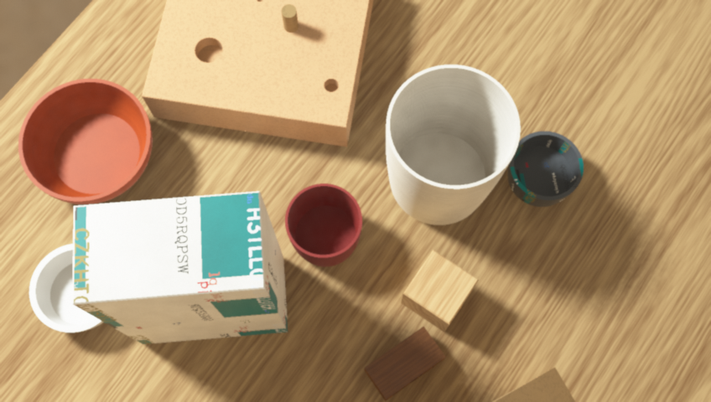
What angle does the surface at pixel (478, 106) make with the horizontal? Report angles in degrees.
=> about 87 deg
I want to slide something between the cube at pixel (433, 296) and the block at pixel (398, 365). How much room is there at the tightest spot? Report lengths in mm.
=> about 7 mm
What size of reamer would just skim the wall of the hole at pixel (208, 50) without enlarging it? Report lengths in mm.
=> about 21 mm
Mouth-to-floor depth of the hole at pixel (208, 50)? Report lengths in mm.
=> about 12 mm
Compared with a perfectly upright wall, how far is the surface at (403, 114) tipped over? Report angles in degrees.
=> about 3 deg
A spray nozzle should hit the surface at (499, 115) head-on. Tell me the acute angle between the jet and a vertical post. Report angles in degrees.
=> about 88 deg
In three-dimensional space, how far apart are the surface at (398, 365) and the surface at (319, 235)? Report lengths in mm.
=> about 113 mm
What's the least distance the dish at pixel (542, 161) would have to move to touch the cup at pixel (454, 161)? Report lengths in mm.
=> about 11 mm
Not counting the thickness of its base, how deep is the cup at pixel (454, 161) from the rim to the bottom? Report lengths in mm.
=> about 100 mm
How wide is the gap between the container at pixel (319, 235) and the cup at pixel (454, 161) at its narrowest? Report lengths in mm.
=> about 28 mm
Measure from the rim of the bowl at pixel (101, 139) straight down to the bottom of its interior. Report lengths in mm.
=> about 30 mm
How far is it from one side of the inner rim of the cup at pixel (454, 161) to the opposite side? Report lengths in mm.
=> about 81 mm
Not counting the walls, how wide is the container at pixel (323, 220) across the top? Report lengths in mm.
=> about 50 mm
